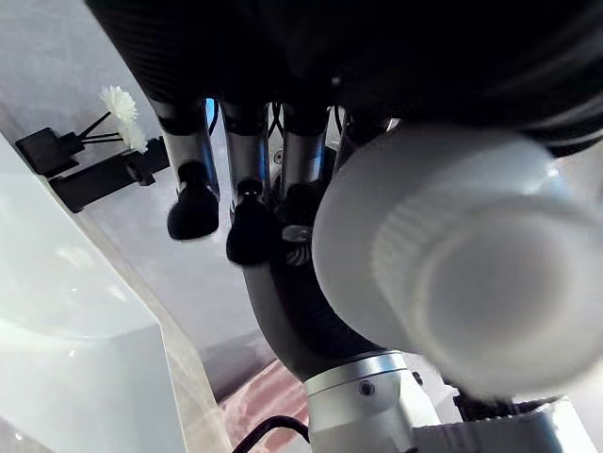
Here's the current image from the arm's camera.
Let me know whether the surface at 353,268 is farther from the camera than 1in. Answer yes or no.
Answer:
yes
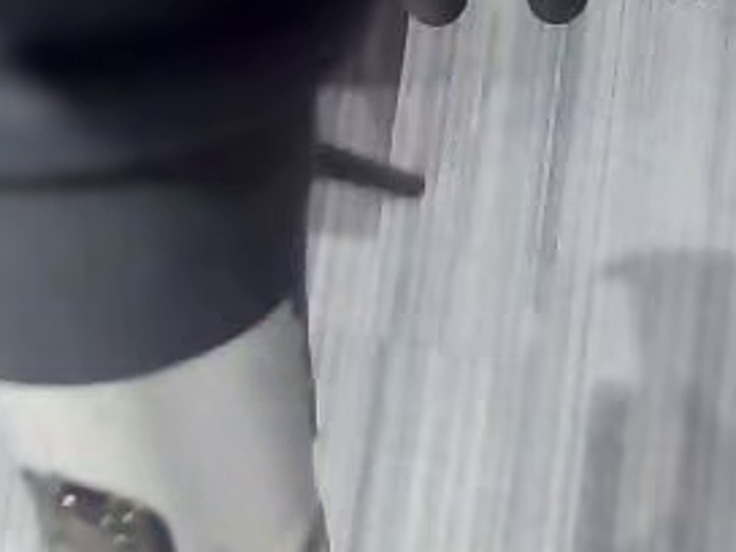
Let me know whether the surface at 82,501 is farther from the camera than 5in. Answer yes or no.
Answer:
no
